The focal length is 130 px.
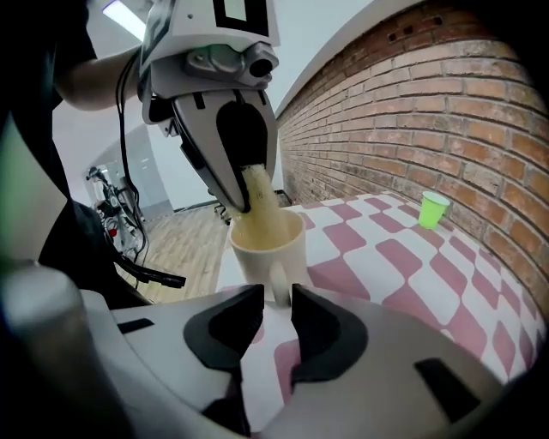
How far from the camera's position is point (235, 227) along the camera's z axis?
13.6 centimetres

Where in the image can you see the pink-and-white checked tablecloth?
[404, 258]

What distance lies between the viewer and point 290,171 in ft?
6.354

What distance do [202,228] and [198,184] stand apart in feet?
3.587

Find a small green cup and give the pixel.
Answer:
(433, 209)

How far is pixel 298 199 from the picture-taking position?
5.864 feet

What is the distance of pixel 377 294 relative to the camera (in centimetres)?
13.2

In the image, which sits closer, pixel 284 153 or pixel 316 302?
pixel 316 302

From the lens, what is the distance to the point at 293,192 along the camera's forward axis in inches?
77.92

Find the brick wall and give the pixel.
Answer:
[446, 111]

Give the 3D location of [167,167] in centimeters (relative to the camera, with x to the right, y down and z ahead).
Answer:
(-227.3, -110.6, 211.4)

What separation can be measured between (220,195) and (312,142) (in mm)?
1168

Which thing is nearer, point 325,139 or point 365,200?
point 365,200

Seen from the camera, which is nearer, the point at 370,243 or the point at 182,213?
the point at 370,243

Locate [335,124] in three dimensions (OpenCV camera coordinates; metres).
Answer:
(0.357, -0.587, 0.648)

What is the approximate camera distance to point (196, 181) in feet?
7.883

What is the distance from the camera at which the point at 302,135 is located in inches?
45.87

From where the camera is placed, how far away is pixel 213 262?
1318 mm

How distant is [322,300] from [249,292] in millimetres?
51

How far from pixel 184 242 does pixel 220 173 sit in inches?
84.40
